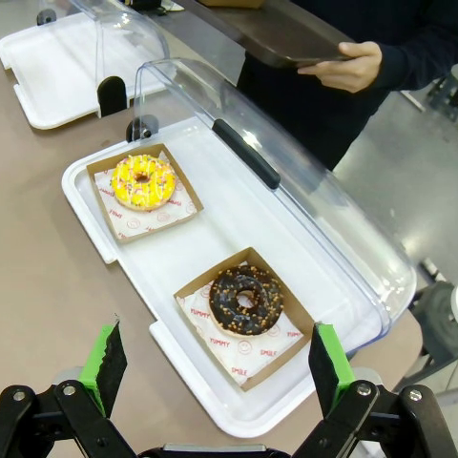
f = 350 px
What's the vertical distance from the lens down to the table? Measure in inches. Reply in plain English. The camera is 16.7 inches above the table.
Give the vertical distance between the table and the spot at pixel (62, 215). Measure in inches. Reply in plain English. Measured up from the table, the spot at pixel (62, 215) is at 0.0 inches.
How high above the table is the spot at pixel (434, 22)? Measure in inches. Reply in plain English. Measured up from the table, the spot at pixel (434, 22) is at 12.6 inches.
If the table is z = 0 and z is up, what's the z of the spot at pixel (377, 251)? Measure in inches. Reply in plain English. The spot at pixel (377, 251) is 7.0 inches above the table.
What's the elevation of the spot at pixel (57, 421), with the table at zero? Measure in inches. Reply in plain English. Measured up from the table, the spot at pixel (57, 421) is at 12.4 inches.
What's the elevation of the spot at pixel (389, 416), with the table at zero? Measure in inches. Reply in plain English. Relative to the table, the height of the spot at pixel (389, 416) is 13.3 inches.
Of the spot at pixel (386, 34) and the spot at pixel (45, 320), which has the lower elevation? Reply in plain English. Of the spot at pixel (386, 34) and the spot at pixel (45, 320), the spot at pixel (45, 320) is lower.
